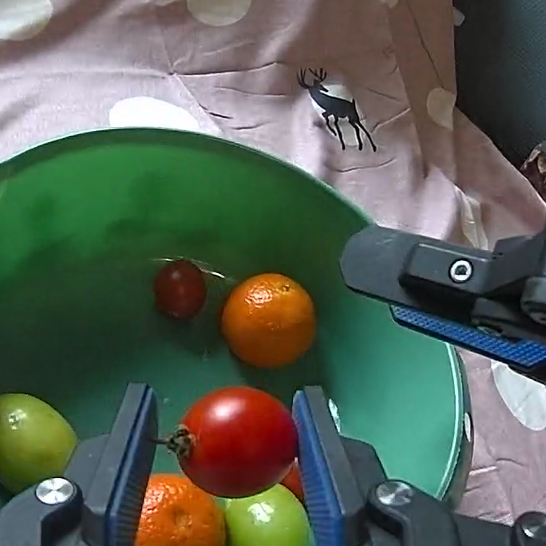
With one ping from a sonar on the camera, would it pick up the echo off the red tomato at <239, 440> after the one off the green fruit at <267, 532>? no
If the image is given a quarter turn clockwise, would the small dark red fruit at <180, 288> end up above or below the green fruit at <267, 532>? above
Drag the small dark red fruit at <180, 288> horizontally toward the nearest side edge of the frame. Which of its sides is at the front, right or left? left
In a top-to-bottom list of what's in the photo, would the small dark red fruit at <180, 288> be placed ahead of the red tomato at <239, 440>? yes
